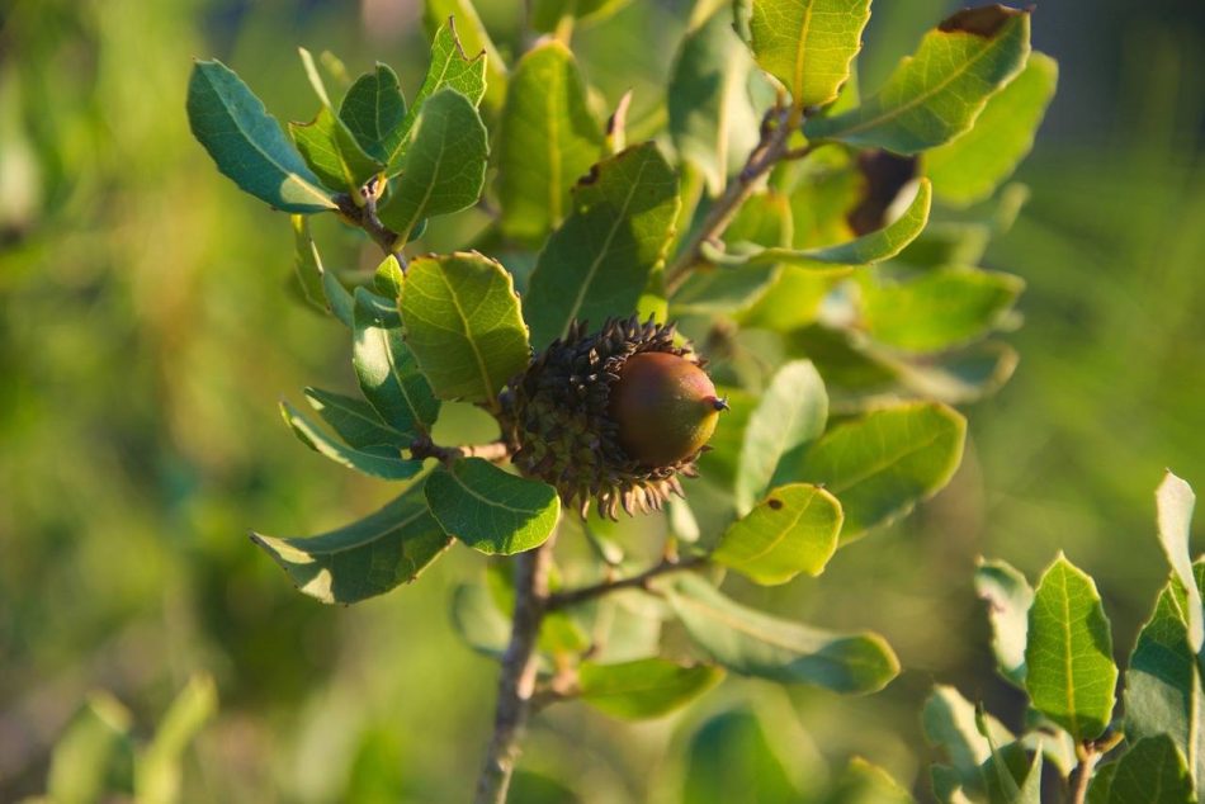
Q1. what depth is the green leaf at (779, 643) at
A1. 31.6 cm

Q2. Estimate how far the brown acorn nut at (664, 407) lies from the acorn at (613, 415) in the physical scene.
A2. 0.9 cm

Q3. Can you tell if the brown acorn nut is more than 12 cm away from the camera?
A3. Yep

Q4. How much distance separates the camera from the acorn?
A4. 28.2 cm

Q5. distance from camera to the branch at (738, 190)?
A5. 31.3 cm

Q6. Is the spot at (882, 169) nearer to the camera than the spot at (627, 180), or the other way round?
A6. The spot at (627, 180)

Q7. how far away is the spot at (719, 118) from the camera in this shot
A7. 33.1 cm

